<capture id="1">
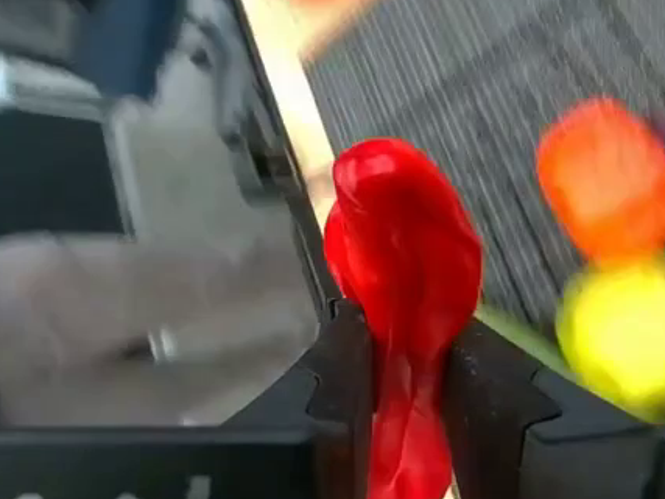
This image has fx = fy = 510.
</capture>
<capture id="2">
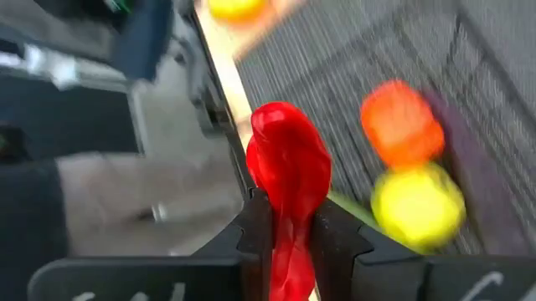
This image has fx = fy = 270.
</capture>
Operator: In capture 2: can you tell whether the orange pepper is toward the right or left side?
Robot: right
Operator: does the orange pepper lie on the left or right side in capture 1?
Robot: right
